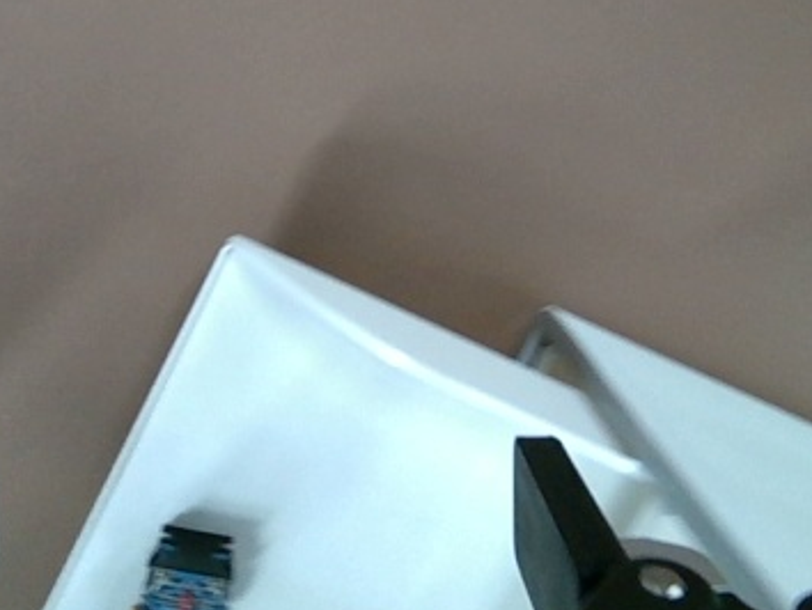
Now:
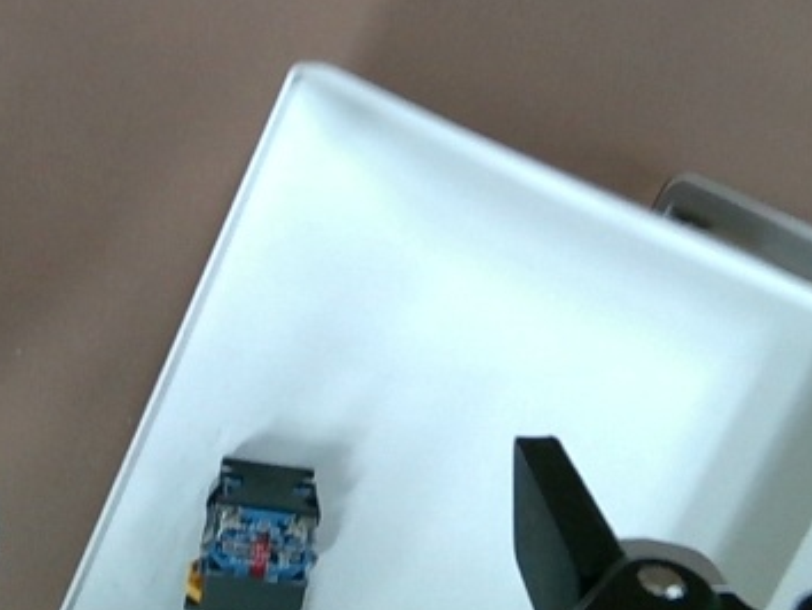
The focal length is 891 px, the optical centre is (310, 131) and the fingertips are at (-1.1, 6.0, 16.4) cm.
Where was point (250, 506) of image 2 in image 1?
[179, 570]
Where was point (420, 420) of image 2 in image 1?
[316, 503]
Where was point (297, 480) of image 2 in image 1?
[218, 546]
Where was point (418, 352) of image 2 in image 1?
[316, 451]
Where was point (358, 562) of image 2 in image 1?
out of view
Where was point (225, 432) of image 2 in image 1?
[167, 505]
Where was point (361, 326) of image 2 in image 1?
[274, 430]
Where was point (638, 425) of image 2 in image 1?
[478, 513]
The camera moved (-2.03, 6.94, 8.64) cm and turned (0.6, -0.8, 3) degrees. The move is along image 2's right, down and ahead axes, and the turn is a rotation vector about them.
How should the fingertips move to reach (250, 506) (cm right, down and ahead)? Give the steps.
In image 1: (179, 570)
Lens distortion: small
Corrected for the turn = (179, 570) rotated by (-0.6, 0.8, -3) degrees = (214, 587)
Shift in y = 587 - 506 = 81 px
Pixels from centre = 587 - 131 = 456 px
Depth = (focal length × move down - pixels from centre × move ahead) / shift = (891 × 6.94 - 456 × 8.64) / 81 = (6183.54 - 3939.84) / 81 = 2243.7 / 81 = 27.7 cm
Right of the camera = (x - centre x) × depth / focal length = (250 - 310) × 27.7 / 891 = -1.9 cm
Down from the camera = (y - centre y) × depth / focal length = (506 - 131) × 27.7 / 891 = 11.7 cm
Offset = (right, down, depth) - fingertips = (-1.9, 11.7, 27.7) - (-1.1, 6.0, 16.4) = (-0.8, 5.7, 11.3) cm
Would the fingertips close on that exact spot? no
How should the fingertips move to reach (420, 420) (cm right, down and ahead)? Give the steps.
In image 1: (316, 503)
Lens distortion: small
Corrected for the turn = (316, 503) rotated by (-0.6, 0.8, -3) degrees = (348, 513)
Shift in y = 513 - 420 = 93 px
Pixels from centre = 513 - 131 = 382 px
Depth = (focal length × move down - pixels from centre × move ahead) / shift = (891 × 6.94 - 382 × 8.64) / 93 = (6183.54 - 3300.48) / 93 = 2883.06 / 93 = 31.0 cm
Right of the camera = (x - centre x) × depth / focal length = (420 - 310) × 31.0 / 891 = 3.8 cm
Down from the camera = (y - centre y) × depth / focal length = (420 - 131) × 31.0 / 891 = 10.1 cm
Offset = (right, down, depth) - fingertips = (3.8, 10.1, 31.0) - (-1.1, 6.0, 16.4) = (4.9, 4.1, 14.6) cm
Would the fingertips close on that exact spot? no
